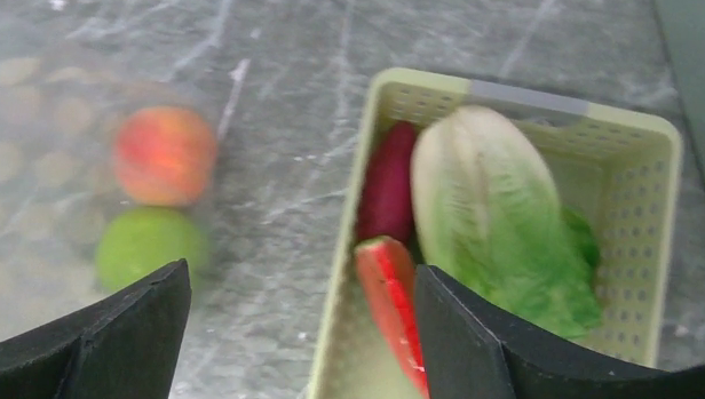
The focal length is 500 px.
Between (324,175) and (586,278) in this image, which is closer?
(586,278)

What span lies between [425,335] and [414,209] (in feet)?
0.73

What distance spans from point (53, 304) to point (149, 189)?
0.477 feet

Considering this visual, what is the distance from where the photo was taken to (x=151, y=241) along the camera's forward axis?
331 millimetres

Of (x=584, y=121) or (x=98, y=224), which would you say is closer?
(x=584, y=121)

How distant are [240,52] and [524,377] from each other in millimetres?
406

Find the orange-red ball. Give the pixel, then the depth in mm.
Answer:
(164, 153), 343 mm

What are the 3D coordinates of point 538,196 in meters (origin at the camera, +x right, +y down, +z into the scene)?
(0.118, -0.002, 0.324)

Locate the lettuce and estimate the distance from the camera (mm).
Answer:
(492,215), 311 mm

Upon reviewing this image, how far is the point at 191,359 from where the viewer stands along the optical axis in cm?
39.0

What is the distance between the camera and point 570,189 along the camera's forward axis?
1.370ft

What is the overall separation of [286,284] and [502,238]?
179 mm

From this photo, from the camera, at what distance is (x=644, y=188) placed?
0.36m

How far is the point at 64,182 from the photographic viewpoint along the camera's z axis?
0.41 m

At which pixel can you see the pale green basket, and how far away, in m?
[647,215], 0.351 m

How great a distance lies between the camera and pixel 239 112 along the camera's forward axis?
41.9 cm

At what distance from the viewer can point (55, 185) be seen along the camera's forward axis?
0.41 metres

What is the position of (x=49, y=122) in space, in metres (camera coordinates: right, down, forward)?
(-0.262, -0.066, 0.413)

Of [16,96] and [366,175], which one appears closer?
[366,175]

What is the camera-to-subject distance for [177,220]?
1.147ft
